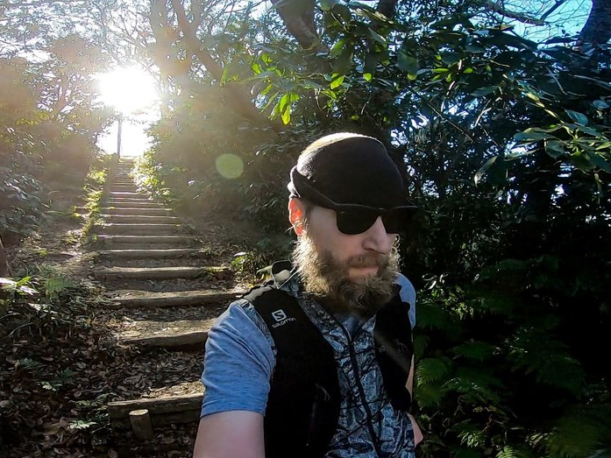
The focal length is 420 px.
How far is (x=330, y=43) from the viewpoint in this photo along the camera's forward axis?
14.8 feet

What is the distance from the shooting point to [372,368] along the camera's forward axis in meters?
1.32

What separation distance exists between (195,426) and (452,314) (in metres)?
2.18

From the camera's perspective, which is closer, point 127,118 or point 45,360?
point 45,360

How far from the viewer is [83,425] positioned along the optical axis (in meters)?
2.97

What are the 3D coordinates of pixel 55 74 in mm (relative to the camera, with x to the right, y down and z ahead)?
(-7492, -4624, 12398)

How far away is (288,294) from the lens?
1281mm

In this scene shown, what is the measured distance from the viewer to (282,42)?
2.95 m

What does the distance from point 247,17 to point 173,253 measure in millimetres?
4613

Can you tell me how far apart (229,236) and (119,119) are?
11.9 m

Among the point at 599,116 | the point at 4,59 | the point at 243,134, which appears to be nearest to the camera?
the point at 599,116

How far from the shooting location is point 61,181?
11.1 meters

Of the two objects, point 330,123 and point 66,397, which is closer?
point 66,397

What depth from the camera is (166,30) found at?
10.1 meters

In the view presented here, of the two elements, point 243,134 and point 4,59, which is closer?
point 243,134

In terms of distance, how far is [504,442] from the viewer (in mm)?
2381

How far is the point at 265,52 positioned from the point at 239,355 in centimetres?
210

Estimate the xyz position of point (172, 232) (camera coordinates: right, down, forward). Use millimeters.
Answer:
(-2423, 64, 7588)

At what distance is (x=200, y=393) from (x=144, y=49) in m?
11.6

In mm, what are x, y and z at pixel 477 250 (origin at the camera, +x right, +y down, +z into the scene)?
(1492, 183, 3728)

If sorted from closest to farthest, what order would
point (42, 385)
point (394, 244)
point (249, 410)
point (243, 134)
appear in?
point (249, 410) → point (394, 244) → point (42, 385) → point (243, 134)

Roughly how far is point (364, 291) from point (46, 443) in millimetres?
2835

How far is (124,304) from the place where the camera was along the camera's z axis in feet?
15.8
